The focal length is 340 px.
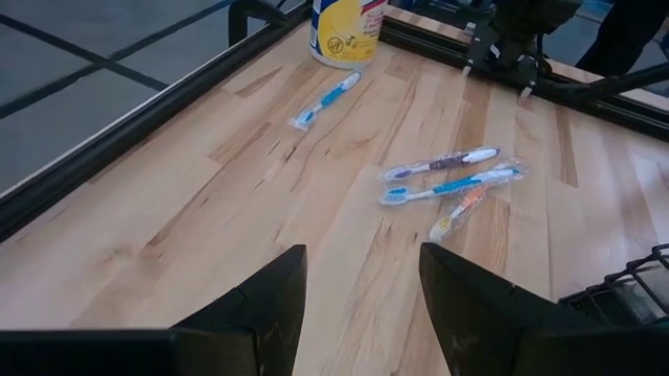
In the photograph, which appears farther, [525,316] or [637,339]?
[525,316]

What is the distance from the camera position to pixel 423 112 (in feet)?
1.614

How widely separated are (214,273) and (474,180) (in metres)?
0.292

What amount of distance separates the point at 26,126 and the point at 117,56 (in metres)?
0.664

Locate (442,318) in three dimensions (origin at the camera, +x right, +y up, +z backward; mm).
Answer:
(28, -34, -89)

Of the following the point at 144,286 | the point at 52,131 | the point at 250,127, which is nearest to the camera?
the point at 144,286

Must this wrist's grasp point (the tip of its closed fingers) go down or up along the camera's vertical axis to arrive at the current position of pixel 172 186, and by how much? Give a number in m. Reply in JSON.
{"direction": "up", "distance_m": 0.024}

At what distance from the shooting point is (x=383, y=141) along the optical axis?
43.3 centimetres

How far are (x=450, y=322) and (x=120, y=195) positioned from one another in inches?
12.88

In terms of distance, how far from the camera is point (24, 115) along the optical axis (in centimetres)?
151.7

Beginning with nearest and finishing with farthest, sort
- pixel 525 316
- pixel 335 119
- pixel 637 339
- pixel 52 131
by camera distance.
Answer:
pixel 637 339 < pixel 525 316 < pixel 335 119 < pixel 52 131

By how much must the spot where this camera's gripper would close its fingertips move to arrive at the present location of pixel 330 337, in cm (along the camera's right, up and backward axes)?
(-1.5, -9.5, -15.2)

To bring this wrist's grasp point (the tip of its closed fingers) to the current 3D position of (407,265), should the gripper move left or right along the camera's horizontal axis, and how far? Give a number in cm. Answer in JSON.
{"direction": "right", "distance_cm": 5.6}

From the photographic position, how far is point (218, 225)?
1.025 ft

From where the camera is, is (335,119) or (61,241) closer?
(61,241)

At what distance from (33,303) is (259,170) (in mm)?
210

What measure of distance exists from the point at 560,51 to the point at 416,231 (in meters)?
3.254

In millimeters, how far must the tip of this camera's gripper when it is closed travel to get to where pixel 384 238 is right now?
228

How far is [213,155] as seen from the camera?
14.47 inches

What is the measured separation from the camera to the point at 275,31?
551 mm

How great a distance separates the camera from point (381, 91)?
510mm

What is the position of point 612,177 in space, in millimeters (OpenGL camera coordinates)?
(381, 20, -463)

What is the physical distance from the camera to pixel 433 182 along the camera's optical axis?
1.299ft

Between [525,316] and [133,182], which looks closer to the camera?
[525,316]

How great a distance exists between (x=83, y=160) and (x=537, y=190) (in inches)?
19.68

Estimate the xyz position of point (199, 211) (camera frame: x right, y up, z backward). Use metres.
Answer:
(-0.130, -0.019, -0.318)

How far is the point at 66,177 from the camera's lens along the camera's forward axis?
0.993 ft
